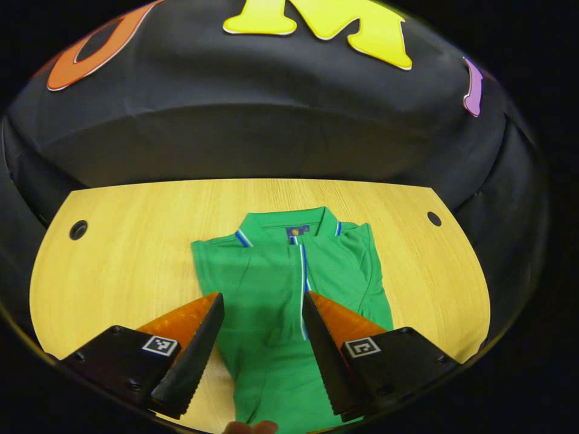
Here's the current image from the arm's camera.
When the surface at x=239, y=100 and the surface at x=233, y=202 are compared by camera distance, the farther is the surface at x=233, y=202.
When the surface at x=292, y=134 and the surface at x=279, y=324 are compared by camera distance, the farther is the surface at x=292, y=134.
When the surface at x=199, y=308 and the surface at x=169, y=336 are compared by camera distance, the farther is the surface at x=199, y=308.
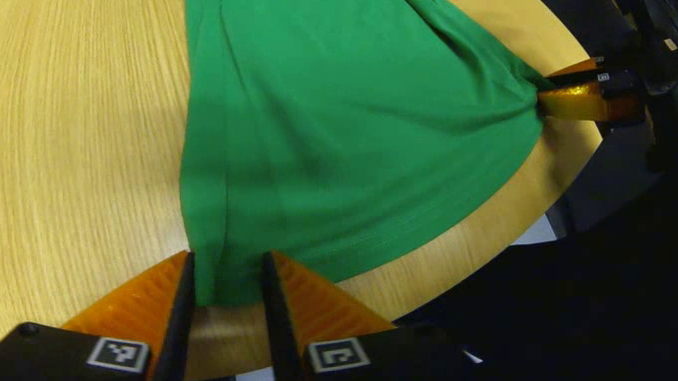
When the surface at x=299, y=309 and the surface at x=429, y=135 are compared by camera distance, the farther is the surface at x=429, y=135.
